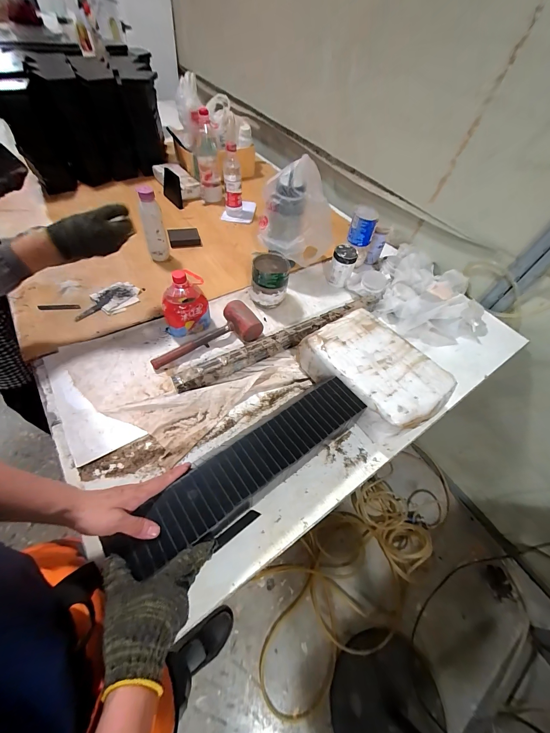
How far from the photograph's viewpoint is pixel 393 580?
3.686 feet

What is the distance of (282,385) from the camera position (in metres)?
0.664

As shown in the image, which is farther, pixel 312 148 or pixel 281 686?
pixel 312 148

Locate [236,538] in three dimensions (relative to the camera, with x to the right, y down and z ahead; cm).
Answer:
(-6.6, 29.3, 48.0)

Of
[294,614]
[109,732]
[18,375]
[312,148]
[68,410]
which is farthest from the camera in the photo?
[312,148]

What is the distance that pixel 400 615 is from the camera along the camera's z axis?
106.5cm

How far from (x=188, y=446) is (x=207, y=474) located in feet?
0.434

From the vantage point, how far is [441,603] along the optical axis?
1.110 metres

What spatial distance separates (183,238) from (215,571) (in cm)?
93.1

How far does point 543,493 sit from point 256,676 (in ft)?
3.923

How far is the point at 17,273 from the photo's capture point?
53.5 cm

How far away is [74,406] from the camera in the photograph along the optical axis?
575 mm

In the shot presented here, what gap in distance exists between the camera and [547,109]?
668mm

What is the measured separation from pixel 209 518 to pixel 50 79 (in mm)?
1327

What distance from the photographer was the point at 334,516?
48.18 inches

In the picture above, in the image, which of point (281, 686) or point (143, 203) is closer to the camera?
point (143, 203)

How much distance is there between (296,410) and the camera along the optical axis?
52.4cm

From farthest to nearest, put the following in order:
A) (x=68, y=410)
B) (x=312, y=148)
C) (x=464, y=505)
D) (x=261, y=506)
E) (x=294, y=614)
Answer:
1. (x=464, y=505)
2. (x=312, y=148)
3. (x=294, y=614)
4. (x=68, y=410)
5. (x=261, y=506)

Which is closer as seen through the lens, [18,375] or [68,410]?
[68,410]

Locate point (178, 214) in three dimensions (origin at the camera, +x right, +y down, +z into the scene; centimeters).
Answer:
(-34.6, -54.8, 101.5)

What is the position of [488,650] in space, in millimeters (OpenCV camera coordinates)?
(789, 1051, 1045)

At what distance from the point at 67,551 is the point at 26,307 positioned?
0.585 meters

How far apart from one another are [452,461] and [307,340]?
43.53 inches
